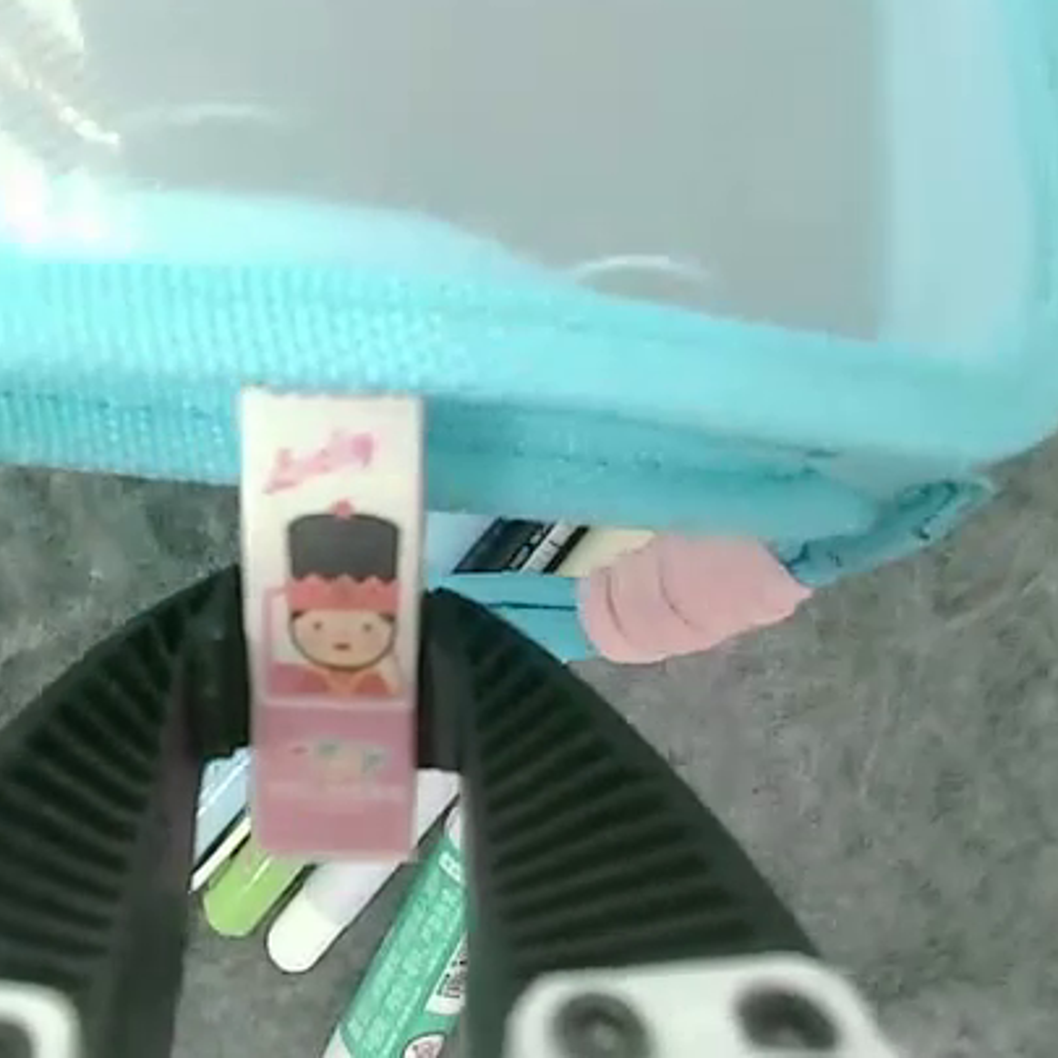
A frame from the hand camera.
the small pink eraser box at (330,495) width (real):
1.7 centimeters
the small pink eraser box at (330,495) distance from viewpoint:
10.7 centimeters
